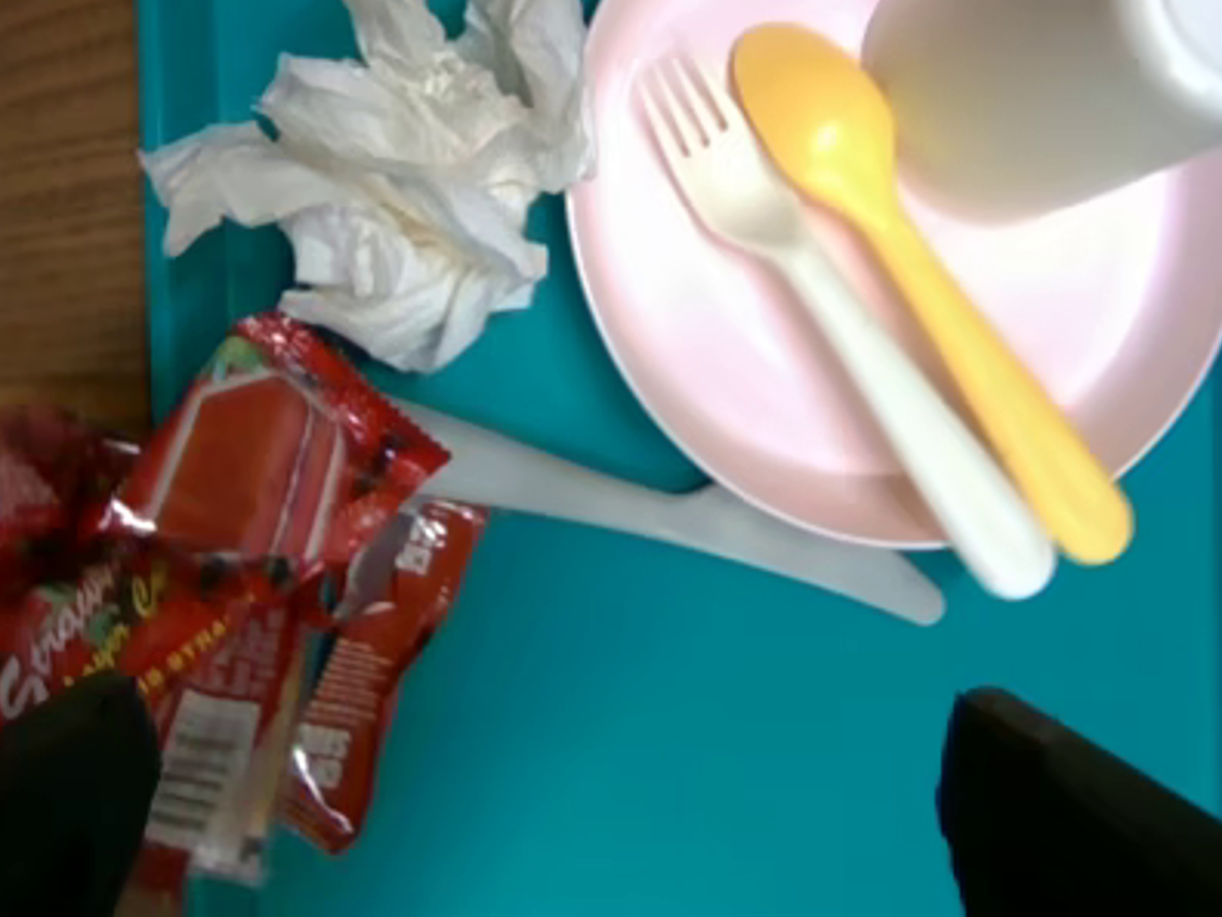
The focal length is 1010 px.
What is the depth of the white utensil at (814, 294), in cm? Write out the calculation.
True size ≈ 15.9 cm
Endpoints: (653, 68), (1029, 595)
Apparent size = √((1029 - 653)² + (595 - 68)²) = 647 px
Distance from the camera = focal length × true size / apparent size = 1010 × 15.9 / 647 = 24.8 cm
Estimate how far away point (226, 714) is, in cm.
22.3
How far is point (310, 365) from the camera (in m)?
0.23
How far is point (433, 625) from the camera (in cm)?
24.7
